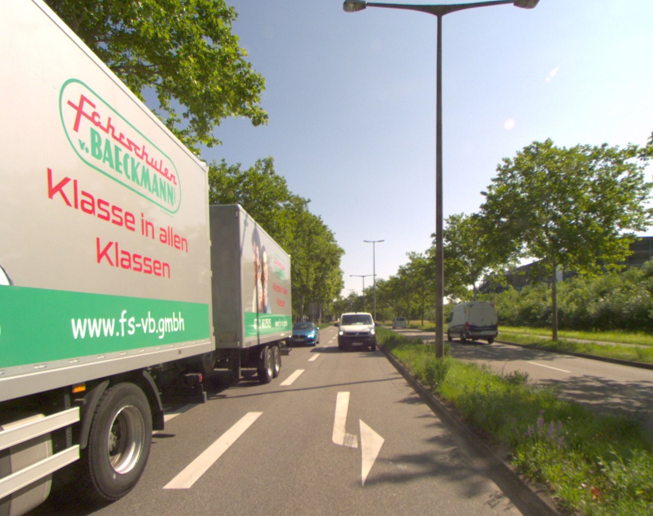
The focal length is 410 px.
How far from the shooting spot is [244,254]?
26.0 feet

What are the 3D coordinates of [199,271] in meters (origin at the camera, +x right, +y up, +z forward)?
(-1.74, -0.21, 5.68)

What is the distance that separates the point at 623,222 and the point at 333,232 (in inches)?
1426

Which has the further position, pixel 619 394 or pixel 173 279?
pixel 619 394

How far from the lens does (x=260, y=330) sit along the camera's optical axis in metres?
9.04

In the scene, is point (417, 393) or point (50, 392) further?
point (417, 393)

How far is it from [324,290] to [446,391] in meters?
51.9

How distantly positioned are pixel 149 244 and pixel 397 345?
14449mm

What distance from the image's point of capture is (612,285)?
39740 mm

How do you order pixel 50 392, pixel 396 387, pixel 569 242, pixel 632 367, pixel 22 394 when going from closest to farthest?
pixel 22 394, pixel 50 392, pixel 396 387, pixel 632 367, pixel 569 242

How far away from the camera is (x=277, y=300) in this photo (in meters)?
11.1

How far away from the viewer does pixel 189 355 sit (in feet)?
17.0

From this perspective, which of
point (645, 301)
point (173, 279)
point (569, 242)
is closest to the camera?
point (173, 279)

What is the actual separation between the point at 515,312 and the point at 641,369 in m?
47.6

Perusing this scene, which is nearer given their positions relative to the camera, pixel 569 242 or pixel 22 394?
pixel 22 394

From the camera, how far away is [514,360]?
15905mm

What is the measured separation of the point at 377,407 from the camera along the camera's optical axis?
7339mm

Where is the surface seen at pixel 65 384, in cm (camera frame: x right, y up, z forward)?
(-190, -92, 294)

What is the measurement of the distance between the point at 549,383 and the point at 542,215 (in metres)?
15.8

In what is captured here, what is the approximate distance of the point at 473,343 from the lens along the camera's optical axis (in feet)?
75.2

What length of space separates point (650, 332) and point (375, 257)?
84.0 ft

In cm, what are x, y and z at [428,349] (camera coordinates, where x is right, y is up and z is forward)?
(345, -312, 1353)

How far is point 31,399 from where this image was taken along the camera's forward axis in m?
2.54
